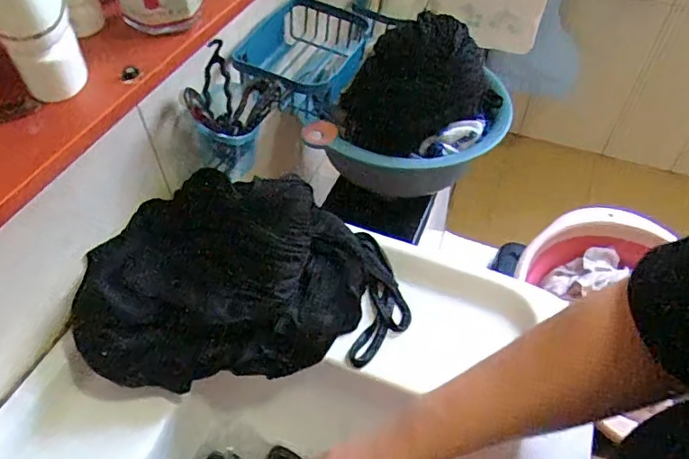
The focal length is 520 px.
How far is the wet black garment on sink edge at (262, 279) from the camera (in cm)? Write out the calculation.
Edges: (69, 320), (394, 273)
Physical span ≈ 32.4 cm
Span in pixels = √((394 − 69)² + (320 − 273)²) = 328 px
Distance = focal length × physical span / span in pixels = 520 × 32.4 / 328 = 51.4 cm
